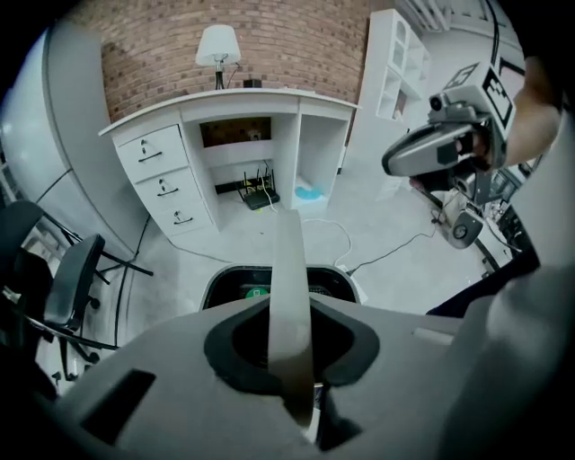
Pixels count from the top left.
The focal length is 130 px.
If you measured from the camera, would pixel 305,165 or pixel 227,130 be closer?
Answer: Pixel 227,130
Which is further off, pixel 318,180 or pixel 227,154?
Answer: Pixel 318,180
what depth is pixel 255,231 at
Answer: 89.3 centimetres
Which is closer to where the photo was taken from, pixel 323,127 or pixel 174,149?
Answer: Pixel 174,149
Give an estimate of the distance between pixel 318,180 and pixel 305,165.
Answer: 22.1 centimetres
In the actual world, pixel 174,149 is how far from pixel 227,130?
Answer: 62.7 centimetres
